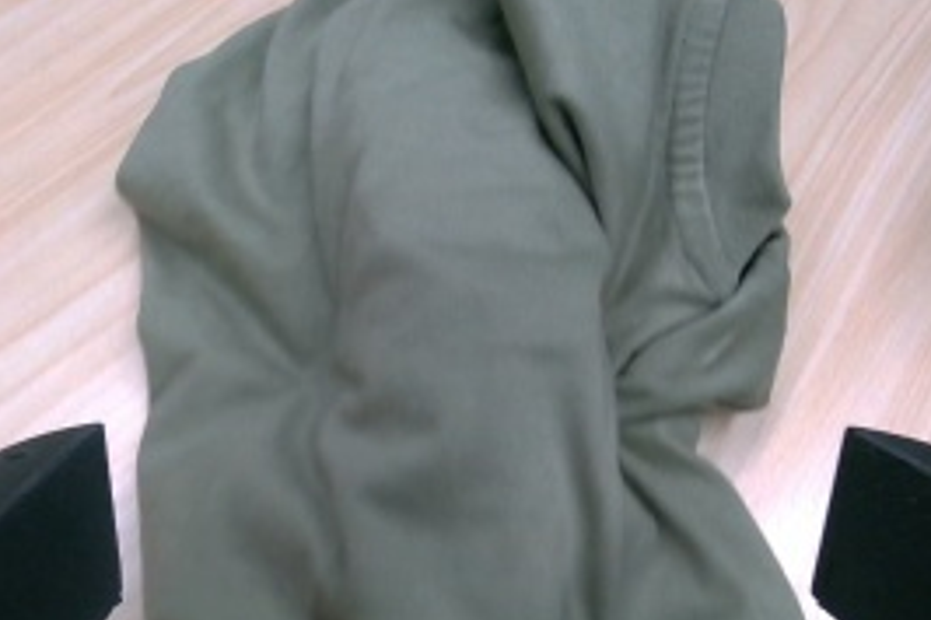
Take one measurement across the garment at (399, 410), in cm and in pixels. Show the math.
Real span ≈ 15.8 cm
Edge pixels: (149, 422), (768, 393)
Span in the image = √((768 − 149)² + (422 − 393)²) = 620 px
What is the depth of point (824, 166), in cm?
26.8
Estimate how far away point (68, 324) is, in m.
0.215
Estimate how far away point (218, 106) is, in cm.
22.2
